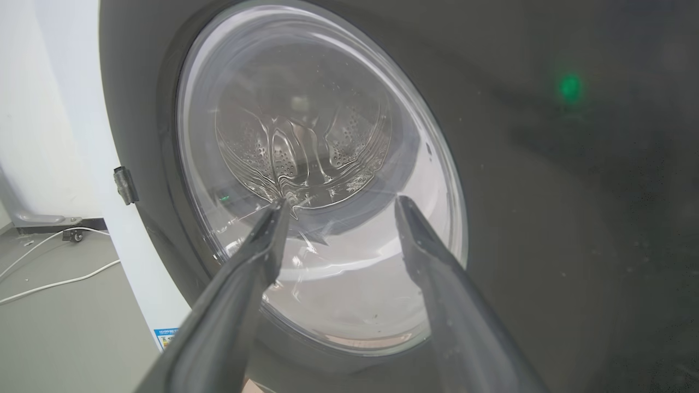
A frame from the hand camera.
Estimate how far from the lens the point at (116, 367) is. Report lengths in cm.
55.2 cm
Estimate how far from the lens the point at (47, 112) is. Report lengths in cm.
77.5 cm
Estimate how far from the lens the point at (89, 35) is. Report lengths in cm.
28.1 cm
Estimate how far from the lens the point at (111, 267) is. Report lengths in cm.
81.8 cm
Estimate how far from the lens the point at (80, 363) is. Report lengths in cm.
55.3 cm
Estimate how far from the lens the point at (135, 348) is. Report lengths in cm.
59.5 cm
